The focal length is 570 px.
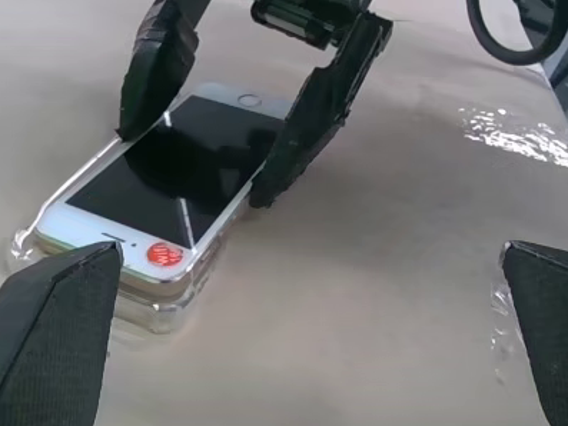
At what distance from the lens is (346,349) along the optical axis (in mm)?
161

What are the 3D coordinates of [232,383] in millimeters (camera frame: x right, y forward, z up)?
(-13, 144, -44)

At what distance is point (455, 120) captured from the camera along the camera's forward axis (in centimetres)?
29.2

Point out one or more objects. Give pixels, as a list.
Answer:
- clear plastic phone case (162,308)

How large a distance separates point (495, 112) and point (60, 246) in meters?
0.240

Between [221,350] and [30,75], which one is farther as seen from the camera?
[30,75]

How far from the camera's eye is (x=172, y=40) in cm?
21.7

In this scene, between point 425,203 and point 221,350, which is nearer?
point 221,350

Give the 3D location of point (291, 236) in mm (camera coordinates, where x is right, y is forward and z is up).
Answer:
(2, 194, -8)

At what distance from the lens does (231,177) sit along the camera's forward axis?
8.21 inches

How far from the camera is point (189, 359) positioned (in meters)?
0.147

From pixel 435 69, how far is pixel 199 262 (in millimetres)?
223

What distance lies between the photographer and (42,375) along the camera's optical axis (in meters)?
0.065

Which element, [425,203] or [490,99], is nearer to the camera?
[425,203]

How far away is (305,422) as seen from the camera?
0.459ft

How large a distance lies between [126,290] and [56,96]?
0.100 meters

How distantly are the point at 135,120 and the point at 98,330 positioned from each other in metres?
0.140

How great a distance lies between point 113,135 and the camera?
0.214 meters
